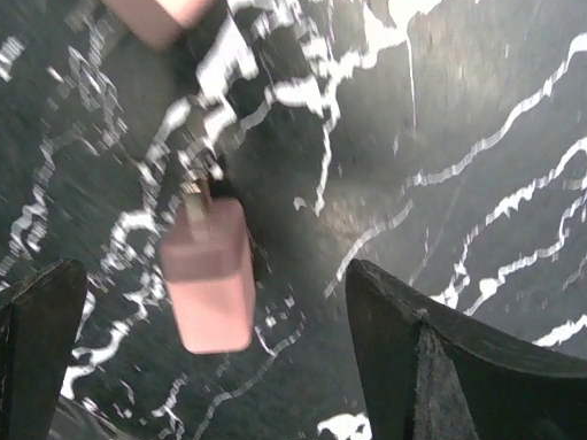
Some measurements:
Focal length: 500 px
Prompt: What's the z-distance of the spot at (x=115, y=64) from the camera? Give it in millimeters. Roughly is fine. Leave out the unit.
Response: 180

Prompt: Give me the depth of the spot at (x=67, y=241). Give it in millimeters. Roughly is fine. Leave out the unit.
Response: 209

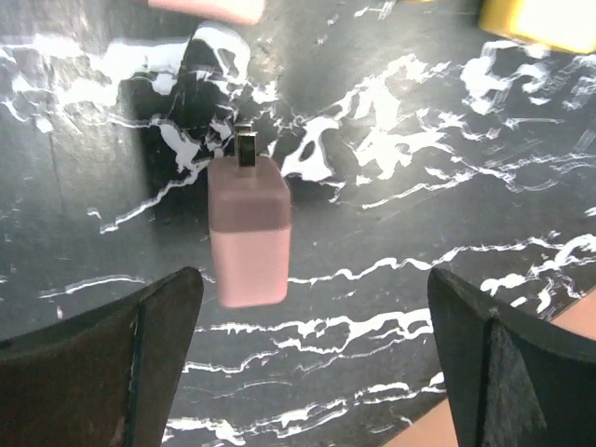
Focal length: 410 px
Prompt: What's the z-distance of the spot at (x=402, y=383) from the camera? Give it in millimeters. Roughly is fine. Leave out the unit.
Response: 246

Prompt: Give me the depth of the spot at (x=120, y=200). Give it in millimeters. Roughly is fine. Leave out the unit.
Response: 165

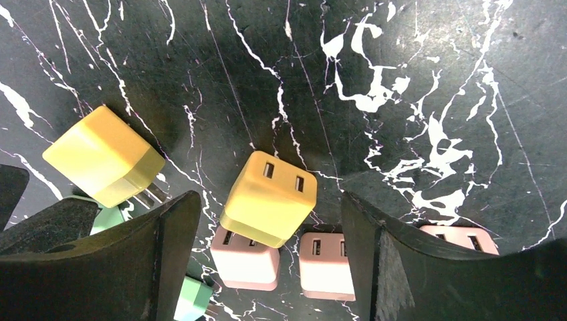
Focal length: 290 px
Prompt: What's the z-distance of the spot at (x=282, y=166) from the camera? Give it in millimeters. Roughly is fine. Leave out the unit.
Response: 151

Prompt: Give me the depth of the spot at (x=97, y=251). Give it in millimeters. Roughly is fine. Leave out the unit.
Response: 71

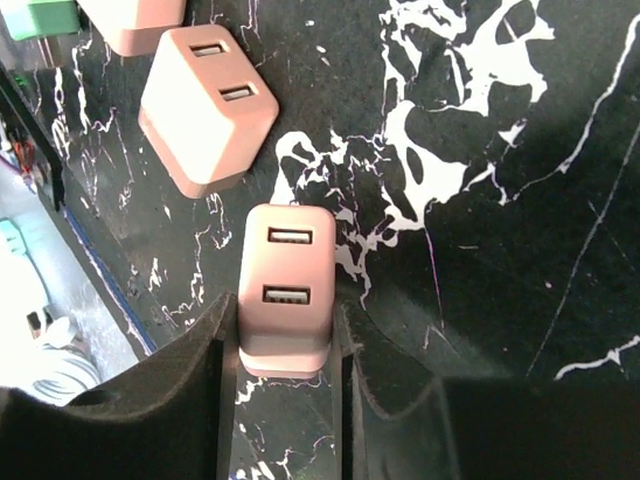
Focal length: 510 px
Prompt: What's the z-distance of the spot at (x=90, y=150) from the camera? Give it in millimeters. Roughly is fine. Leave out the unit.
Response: 326

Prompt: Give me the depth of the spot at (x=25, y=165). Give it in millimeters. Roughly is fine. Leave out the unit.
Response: 457

